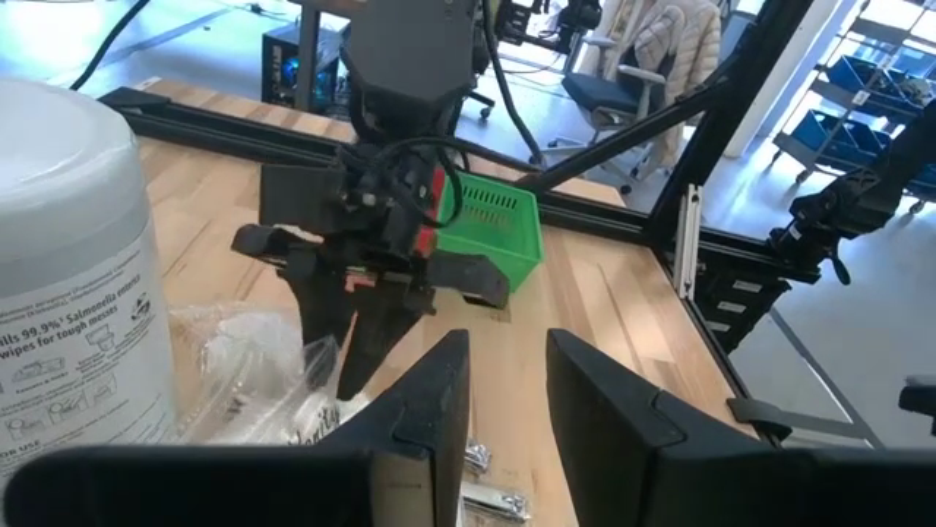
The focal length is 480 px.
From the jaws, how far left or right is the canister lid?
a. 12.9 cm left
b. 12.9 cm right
a. 12.9 cm left
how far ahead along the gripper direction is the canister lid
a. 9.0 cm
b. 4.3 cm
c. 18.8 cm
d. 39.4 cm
b. 4.3 cm
